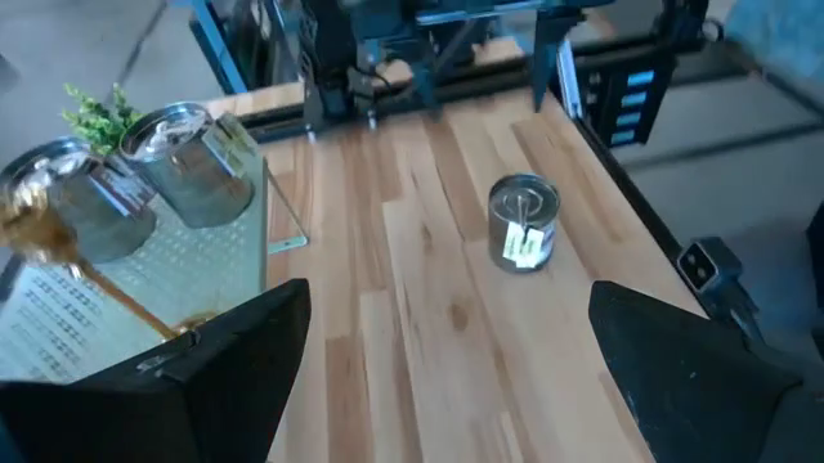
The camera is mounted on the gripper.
Query: From the jaws, how far left or right is the tin seen at 524,199?
[a] right: 10.8 centimeters
[b] left: 10.8 centimeters
Result: a
Query: How far ahead along the tool axis is the tin seen at 524,199 from the TCP?
[a] 19.4 centimeters
[b] 34.2 centimeters
Result: b
